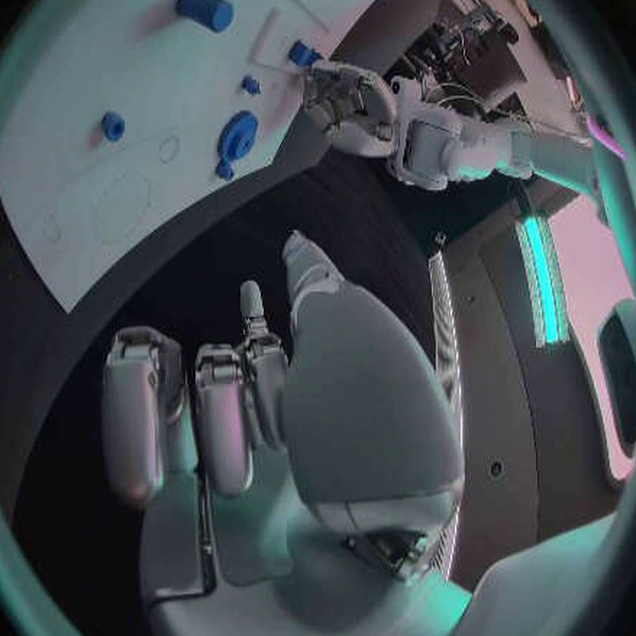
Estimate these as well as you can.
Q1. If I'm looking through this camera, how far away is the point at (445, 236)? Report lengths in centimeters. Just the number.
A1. 251.7

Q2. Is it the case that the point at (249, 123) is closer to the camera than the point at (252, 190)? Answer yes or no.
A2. yes

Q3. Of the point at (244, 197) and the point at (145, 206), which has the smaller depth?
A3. point at (145, 206)

